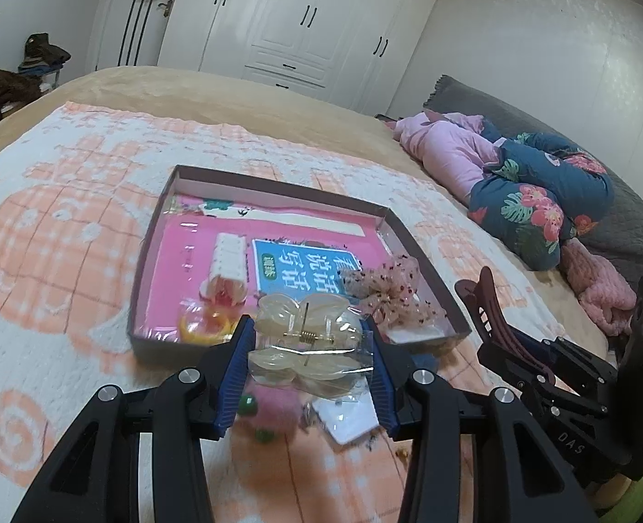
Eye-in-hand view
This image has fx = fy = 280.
- What's the spatial distance between the point at <341, 198> and the white hair clip located at <227, 263>, in centimeters?
- Around 22.2 cm.
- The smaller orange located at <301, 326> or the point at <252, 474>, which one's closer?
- Not in this picture.
- Please tell me the depth of the shallow brown box located at <259, 180> as seen from the camera. (Unit: centimeters)
- Around 33.3 cm.
